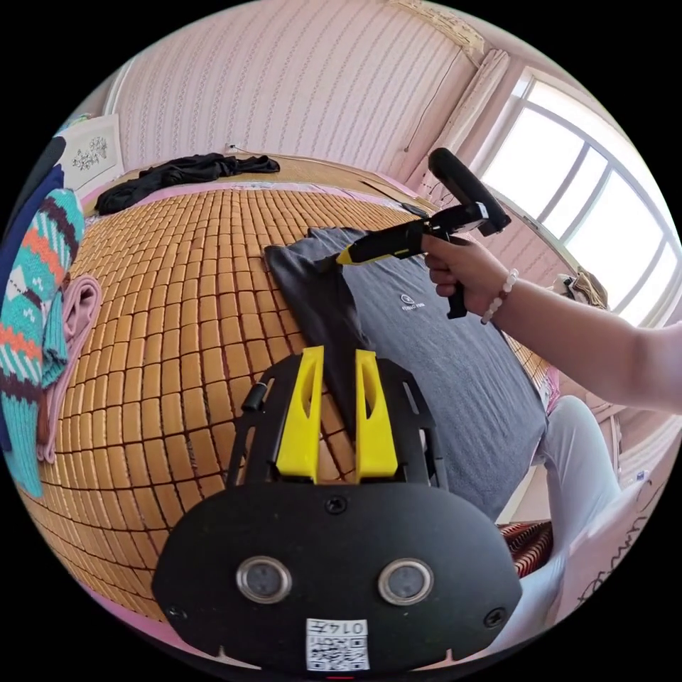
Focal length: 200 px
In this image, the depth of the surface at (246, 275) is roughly 241 millimetres.
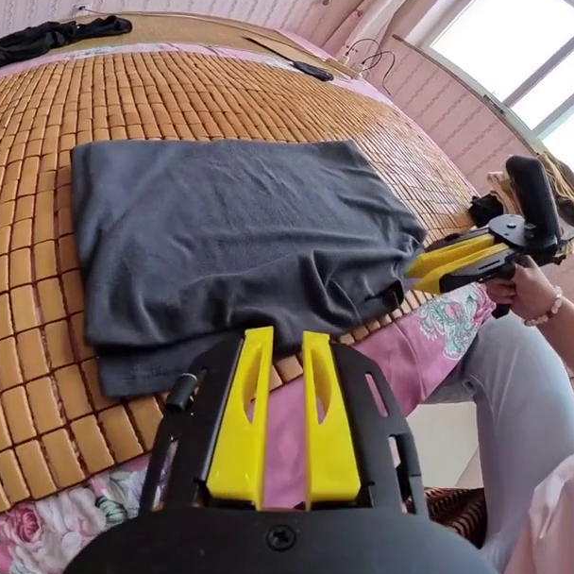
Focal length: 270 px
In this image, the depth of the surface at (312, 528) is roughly 40 millimetres.
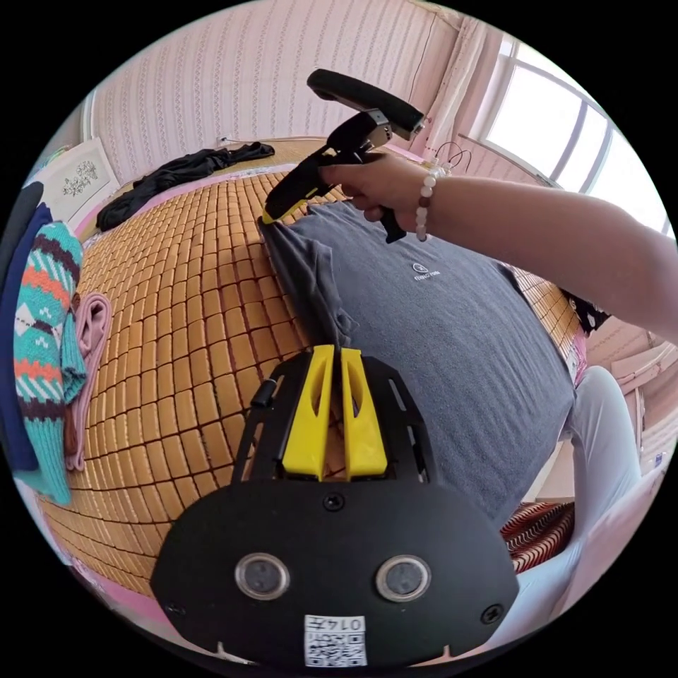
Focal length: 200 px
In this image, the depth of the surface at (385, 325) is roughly 219 millimetres.
